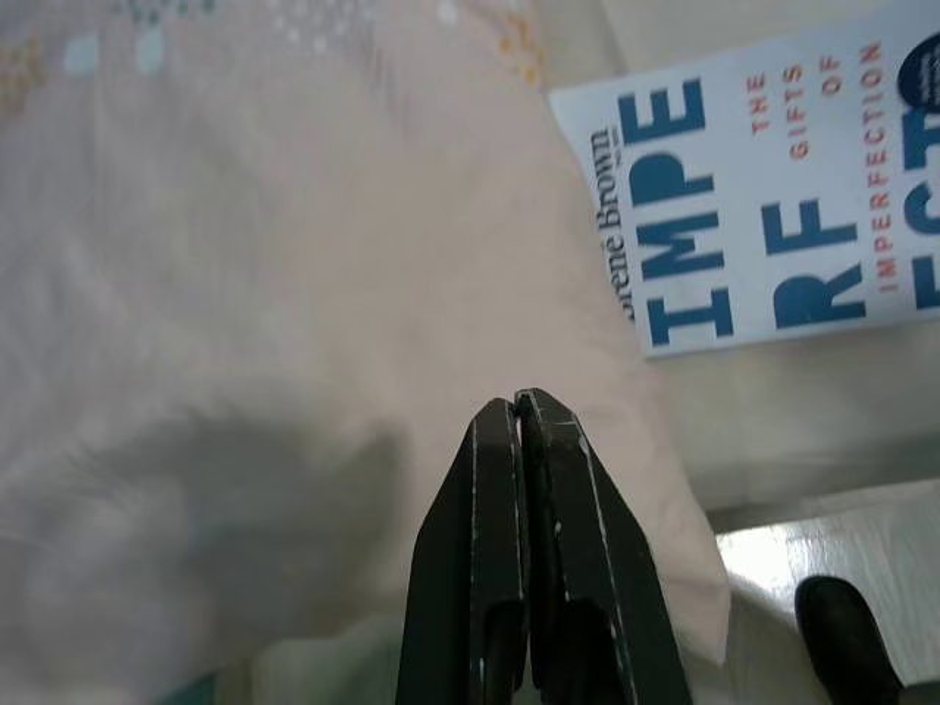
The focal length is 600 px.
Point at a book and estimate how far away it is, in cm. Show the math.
Position in the image: (764, 206)
Edges: (744, 49), (819, 333)
Apparent size = sqrt((819 - 744)**2 + (333 - 49)**2) = 294 px
True size ~ 14.7 cm
Depth = focal length * true size / apparent size = 600 * 14.7 / 294 = 30.0 cm
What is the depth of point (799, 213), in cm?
29.5
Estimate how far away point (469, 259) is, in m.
0.24
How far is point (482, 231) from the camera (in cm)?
25.1
